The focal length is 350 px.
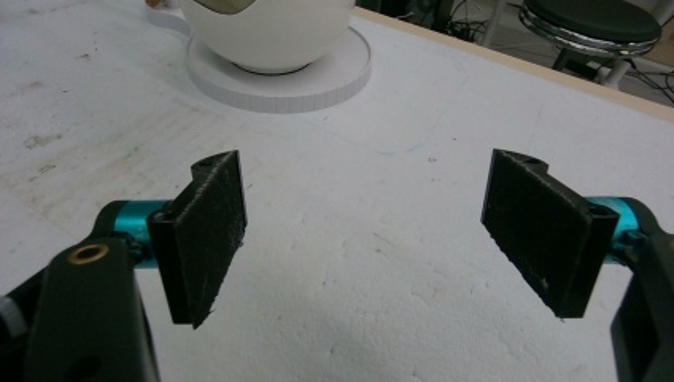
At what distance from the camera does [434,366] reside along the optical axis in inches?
6.05

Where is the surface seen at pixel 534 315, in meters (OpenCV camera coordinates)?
(0.101, 0.063, 0.173)

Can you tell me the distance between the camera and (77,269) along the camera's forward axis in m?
0.063

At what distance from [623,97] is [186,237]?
1.417ft

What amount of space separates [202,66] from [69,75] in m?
0.111

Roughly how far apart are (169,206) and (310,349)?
105 mm

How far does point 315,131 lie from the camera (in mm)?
259

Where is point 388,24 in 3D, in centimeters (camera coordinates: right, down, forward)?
(6.2, -19.6, 40.3)

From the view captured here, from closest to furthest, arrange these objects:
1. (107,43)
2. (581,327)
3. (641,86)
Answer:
(581,327) < (107,43) < (641,86)

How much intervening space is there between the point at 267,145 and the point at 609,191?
0.243 meters

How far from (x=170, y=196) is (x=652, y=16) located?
115.1 cm

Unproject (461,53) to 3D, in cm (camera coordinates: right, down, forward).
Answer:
(13.5, -14.8, 36.8)

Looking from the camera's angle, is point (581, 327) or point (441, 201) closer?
point (581, 327)

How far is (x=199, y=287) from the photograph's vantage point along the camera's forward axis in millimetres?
80

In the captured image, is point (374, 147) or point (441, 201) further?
point (374, 147)

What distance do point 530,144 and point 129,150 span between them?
0.294 metres

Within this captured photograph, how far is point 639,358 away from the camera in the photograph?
2.54 inches

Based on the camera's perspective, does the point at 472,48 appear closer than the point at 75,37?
No

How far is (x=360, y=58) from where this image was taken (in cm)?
31.5

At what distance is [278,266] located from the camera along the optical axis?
18.2 centimetres

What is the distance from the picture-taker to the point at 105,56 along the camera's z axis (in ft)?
1.006

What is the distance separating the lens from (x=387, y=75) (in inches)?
12.70

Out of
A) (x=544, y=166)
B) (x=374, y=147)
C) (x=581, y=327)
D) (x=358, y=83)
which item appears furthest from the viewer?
(x=358, y=83)
